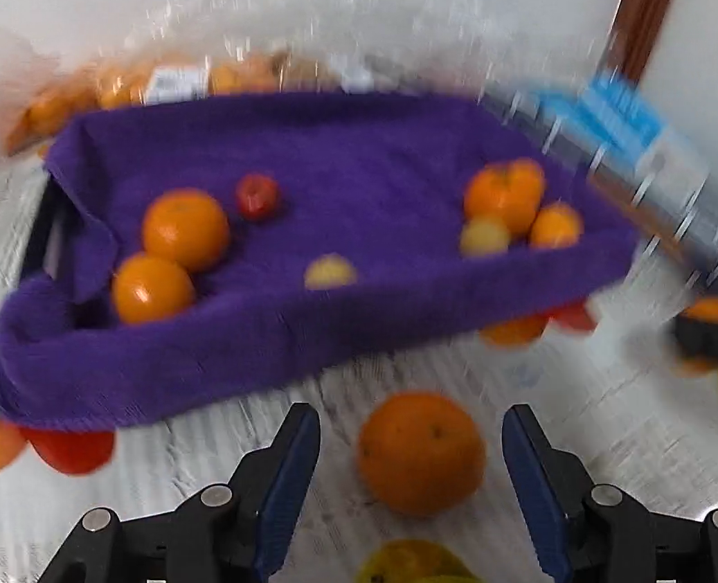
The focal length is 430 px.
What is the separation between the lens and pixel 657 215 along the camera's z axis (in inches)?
10.16

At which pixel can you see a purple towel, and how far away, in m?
[349, 170], 0.273 m

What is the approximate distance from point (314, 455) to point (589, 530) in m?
0.073

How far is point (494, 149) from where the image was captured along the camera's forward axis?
31.0 centimetres

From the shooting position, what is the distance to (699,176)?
0.996 ft

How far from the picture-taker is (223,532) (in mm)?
69

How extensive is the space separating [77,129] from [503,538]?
316mm

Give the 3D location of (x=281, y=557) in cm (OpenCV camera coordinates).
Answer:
(-1.8, 5.4, 7.5)

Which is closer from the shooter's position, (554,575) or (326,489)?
(554,575)

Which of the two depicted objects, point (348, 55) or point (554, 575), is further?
point (348, 55)

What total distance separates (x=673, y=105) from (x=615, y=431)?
2.049 feet

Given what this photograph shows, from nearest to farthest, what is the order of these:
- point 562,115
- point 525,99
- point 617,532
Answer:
point 617,532, point 525,99, point 562,115

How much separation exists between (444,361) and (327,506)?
81mm

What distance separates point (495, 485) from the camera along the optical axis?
140 millimetres

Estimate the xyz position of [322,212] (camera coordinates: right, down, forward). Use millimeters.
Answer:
(-21, -44, 235)

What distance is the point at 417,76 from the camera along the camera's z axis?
14.58 inches

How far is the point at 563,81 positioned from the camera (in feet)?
1.545

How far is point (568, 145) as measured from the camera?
11.70 inches
